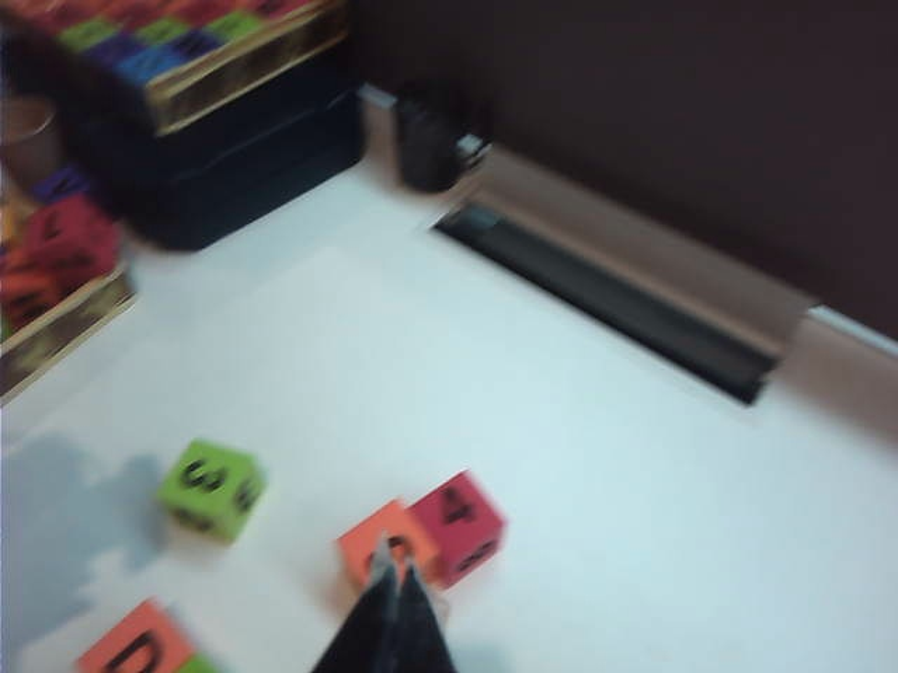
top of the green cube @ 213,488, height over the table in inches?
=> 2.0 inches
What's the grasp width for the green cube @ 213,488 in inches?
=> 2.5 inches
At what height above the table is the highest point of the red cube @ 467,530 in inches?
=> 2.0 inches
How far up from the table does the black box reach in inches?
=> 3.7 inches
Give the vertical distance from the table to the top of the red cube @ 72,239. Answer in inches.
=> 4.0 inches
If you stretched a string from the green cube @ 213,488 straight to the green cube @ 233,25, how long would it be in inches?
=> 19.2 inches
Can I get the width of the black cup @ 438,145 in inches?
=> 3.3 inches
